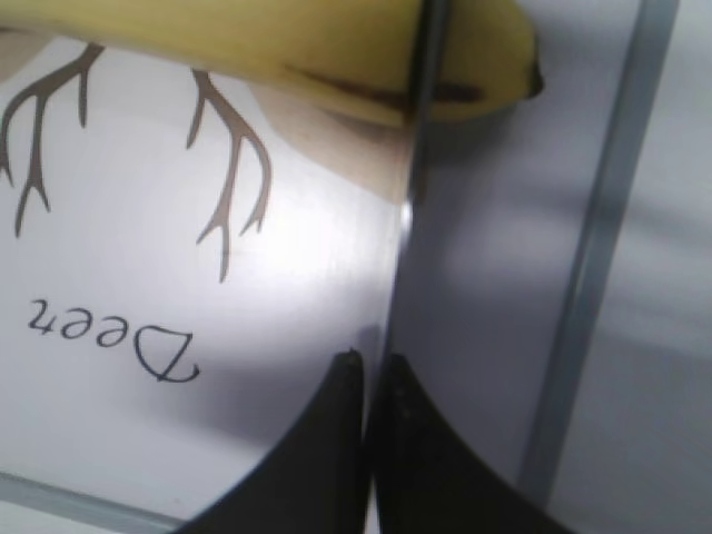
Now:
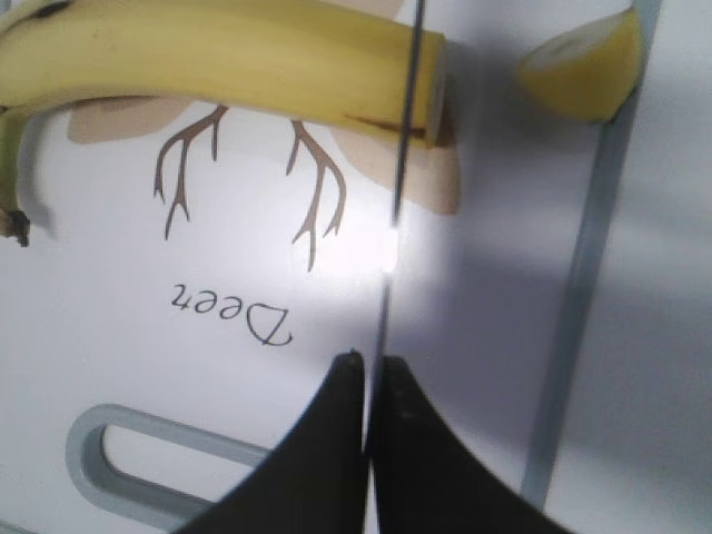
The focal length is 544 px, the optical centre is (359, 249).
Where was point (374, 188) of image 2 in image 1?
[310, 169]
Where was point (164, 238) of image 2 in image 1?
[14, 235]
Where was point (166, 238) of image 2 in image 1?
[17, 235]
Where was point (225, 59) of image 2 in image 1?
out of view
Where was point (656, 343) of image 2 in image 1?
[674, 373]
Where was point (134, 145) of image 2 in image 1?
out of view
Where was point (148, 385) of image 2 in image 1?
[0, 436]
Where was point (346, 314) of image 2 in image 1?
[273, 339]
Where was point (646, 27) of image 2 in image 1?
out of view
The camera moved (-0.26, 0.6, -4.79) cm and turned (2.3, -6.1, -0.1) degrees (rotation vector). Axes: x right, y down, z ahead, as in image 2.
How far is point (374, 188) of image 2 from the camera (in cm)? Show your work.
Same point in image 1: (310, 169)
Lens distortion: small
Corrected for the turn = (310, 169) rotated by (-2.3, 6.1, 0.1) degrees = (368, 191)
Parallax in x = 368 - 374 = -6 px, too small to triangulate
Estimated depth ~ 18.1 cm
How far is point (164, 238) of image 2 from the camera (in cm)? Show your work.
Same point in image 1: (14, 235)
Lens distortion: small
Corrected for the turn = (14, 235) rotated by (-2.3, 6.1, 0.1) degrees = (90, 257)
Parallax in x = 90 - 164 = -74 px
Pixels from centre = 90 - 359 = -269 px
Depth = (focal length * move right - pixels from centre * move ahead) / parallax = (544 * (-0.26) - (-269) * (-4.79)) / (-74) = (-141.44 - 1288.51) / (-74) = -1429.95 / (-74) = 19.3 cm
